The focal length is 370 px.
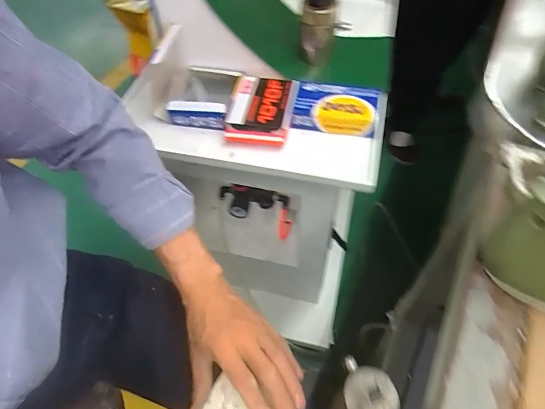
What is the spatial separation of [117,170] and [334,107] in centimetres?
29.2

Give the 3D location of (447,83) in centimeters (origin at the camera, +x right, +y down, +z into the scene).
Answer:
(55.4, -38.3, 118.5)

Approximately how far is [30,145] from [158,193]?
0.397 feet

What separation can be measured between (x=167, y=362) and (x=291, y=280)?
1.620ft

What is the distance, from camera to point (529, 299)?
0.880ft

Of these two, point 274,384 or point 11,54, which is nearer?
point 11,54

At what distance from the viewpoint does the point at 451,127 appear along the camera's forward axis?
1.284 meters

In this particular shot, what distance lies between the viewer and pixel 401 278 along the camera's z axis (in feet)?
2.896

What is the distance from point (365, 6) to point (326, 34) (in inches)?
10.91

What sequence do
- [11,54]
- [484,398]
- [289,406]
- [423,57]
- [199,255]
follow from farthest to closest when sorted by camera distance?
[423,57]
[199,255]
[289,406]
[11,54]
[484,398]

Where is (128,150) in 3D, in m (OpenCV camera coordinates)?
(-0.149, -0.056, 0.387)

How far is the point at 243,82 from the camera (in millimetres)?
556

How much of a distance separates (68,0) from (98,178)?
176.9cm

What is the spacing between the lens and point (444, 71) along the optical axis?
1.148 m

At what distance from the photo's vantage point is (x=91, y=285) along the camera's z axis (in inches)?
16.79

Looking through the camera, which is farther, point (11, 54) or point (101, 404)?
point (11, 54)

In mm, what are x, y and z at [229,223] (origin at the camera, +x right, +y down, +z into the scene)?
(-96, 42, 840)

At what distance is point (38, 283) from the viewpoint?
1.060ft

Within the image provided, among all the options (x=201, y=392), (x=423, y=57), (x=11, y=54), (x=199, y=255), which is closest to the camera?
(x=11, y=54)

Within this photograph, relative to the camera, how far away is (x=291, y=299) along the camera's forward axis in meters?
0.938

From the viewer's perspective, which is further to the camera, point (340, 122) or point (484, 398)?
point (340, 122)

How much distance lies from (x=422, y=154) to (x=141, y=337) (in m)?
1.096

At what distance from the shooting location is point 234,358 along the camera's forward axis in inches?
14.04
